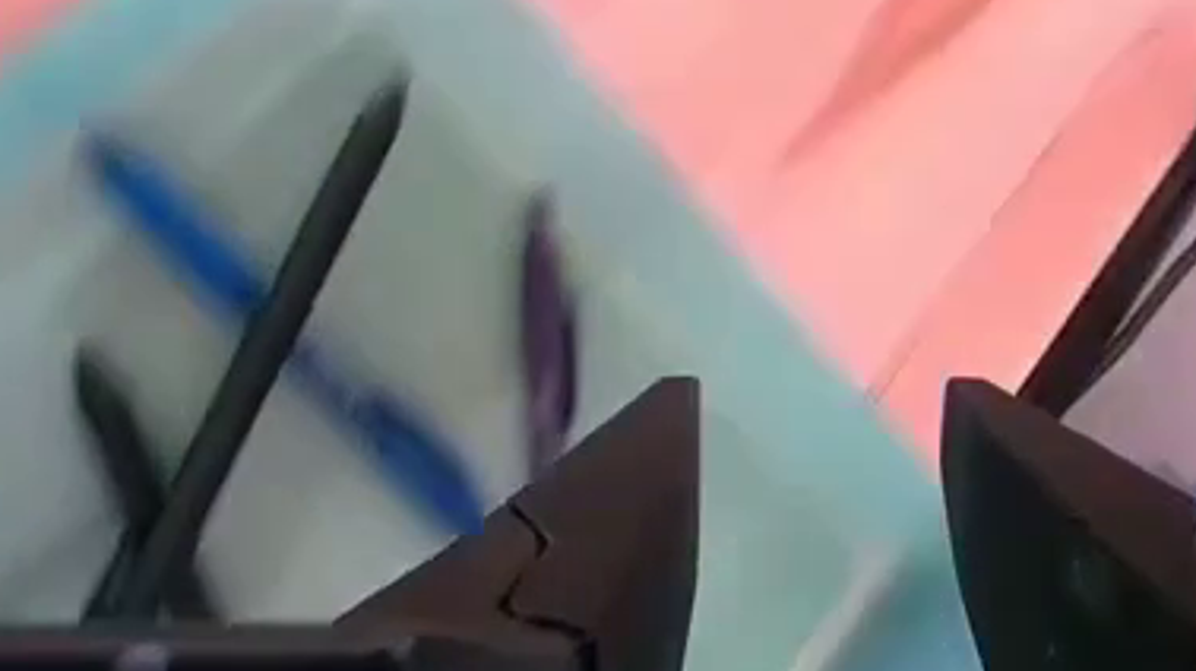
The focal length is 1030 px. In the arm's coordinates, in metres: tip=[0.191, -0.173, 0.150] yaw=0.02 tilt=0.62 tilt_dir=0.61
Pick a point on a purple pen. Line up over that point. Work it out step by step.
Purple pen: pixel (542, 321)
Where the gripper would land: (438, 320)
Gap right in the picture ≈ 0.027 m
Gap up in the picture ≈ -0.002 m
Picture right, in the arm's axes = (cos(yaw), sin(yaw)) = (cos(0.02), sin(0.02)) = (1.000, 0.020)
Picture up, in the arm's axes = (-sin(yaw), cos(yaw)) = (-0.020, 1.000)
Move = gap right × picture right + gap up × picture up = 0.027 × (1.000, 0.020) + (-0.002) × (-0.020, 1.000) = (0.027, -0.001) m
Goal = tip + move = (0.191, -0.173) + (0.027, -0.001) = (0.218, -0.174) m
Length of the move = √(0.027² + (-0.001)²) = 0.027 m
Lined up before the move (within 0.02 m)? 0.027 ≥ 0.02, so no
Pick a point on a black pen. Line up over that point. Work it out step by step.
Black pen: pixel (283, 321)
Where the gripper would land: (438, 320)
Gap right in the picture ≈ -0.037 m
Gap up in the picture ≈ 0.002 m
Picture right, in the arm's axes = (cos(yaw), sin(yaw)) = (cos(0.02), sin(0.02)) = (1.000, 0.020)
Picture up, in the arm's axes = (-sin(yaw), cos(yaw)) = (-0.020, 1.000)
Move = gap right × picture right + gap up × picture up = -0.037 × (1.000, 0.020) + 0.002 × (-0.020, 1.000) = (-0.037, 0.001) m
Goal = tip + move = (0.191, -0.173) + (-0.037, 0.001) = (0.154, -0.172) m
Length of the move = √((-0.037)² + 0.001²) = 0.037 m
Lined up before the move (within 0.02 m)? 0.037 ≥ 0.02, so no
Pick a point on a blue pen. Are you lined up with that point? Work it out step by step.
Blue pen: pixel (232, 276)
Where the gripper would land: (438, 320)
Gap right in the picture ≈ -0.047 m
Gap up in the picture ≈ 0.012 m
Picture right, in the arm's axes = (cos(yaw), sin(yaw)) = (cos(0.02), sin(0.02)) = (1.000, 0.020)
Picture up, in the arm's axes = (-sin(yaw), cos(yaw)) = (-0.020, 1.000)
Move = gap right × picture right + gap up × picture up = -0.047 × (1.000, 0.020) + 0.012 × (-0.020, 1.000) = (-0.047, 0.011) m
Goal = tip + move = (0.191, -0.173) + (-0.047, 0.011) = (0.144, -0.162) m
Length of the move = √((-0.047)² + 0.011²) = 0.048 m
Lined up (within 0.02 m)? 0.048 ≥ 0.02, so no
